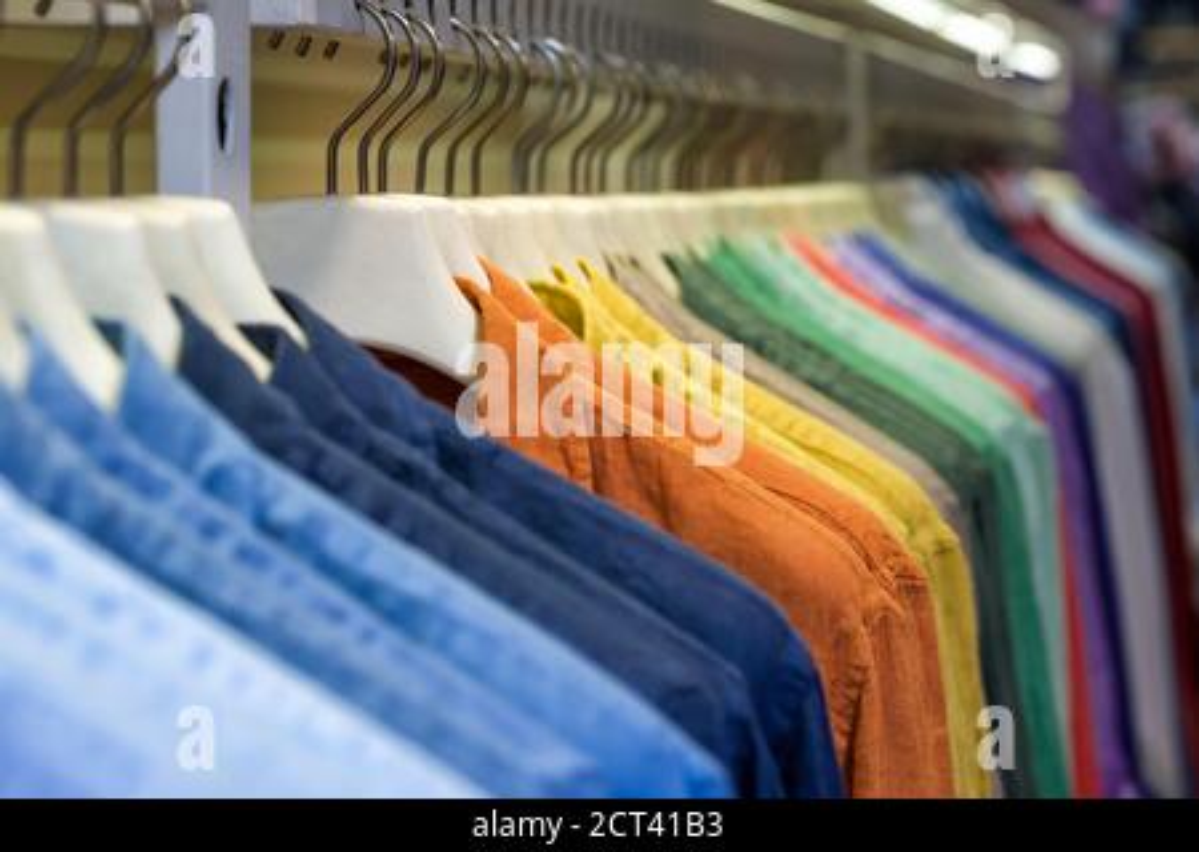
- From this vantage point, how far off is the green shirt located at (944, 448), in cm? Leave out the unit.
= 221.4
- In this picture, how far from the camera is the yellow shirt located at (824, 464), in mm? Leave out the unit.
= 2038
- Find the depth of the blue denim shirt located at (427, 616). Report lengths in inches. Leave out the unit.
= 59.8
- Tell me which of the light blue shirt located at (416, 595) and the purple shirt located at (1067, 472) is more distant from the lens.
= purple shirt
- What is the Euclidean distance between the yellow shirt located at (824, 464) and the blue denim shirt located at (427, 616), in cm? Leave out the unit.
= 55.4
